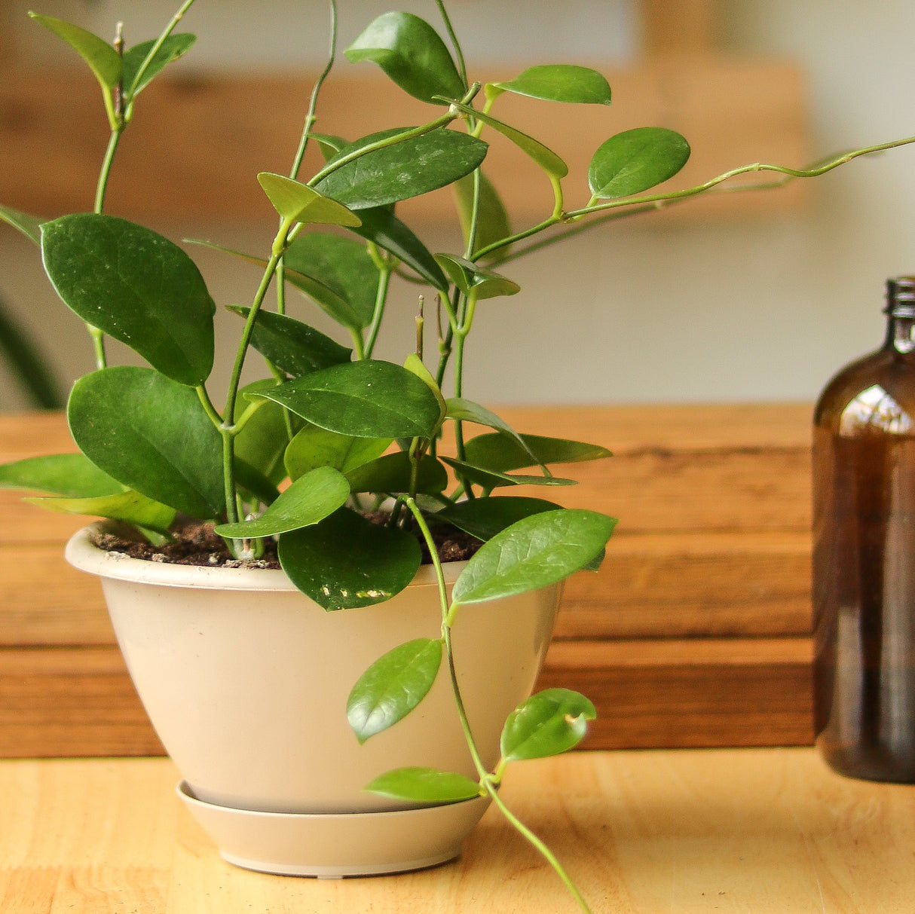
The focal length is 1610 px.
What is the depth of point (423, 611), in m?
0.532
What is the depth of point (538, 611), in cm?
55.5
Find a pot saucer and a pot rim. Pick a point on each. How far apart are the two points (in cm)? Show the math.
Pot saucer: at (336, 838), depth: about 55.8 cm
Pot rim: at (199, 573), depth: about 52.5 cm
Difference across the image: about 10.3 cm
Depth difference = 55.8 - 52.5 = 3.3 cm
Total distance = sqrt(difference across the image^2 + depth difference^2) = sqrt(10.3^2 + 3.3^2) = 10.8 cm
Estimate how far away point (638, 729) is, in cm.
71.8
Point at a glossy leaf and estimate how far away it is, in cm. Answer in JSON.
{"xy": [362, 400], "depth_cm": 49.3}
